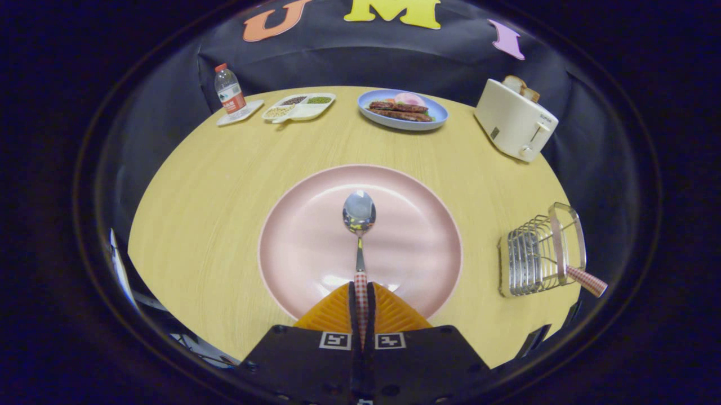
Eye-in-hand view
Q: Is the divided snack dish @ <298, 106> farther from the camera than the metal spoon @ <359, 212>, or is it the other way around?
A: That would be the divided snack dish.
Q: What's the 3D distance the metal spoon @ <359, 212> to the divided snack dish @ <298, 106>?
A: The distance is about 341mm.
Q: Distance of pixel <289, 93> relative to the pink plate @ <293, 248>?
A: Close to 579mm.
Q: Give the range difference of pixel <289, 93> relative to pixel <466, 161>.
A: By about 164mm.
Q: Calculate the distance from pixel <386, 135> to pixel <377, 198>.
A: Looks like 163mm.
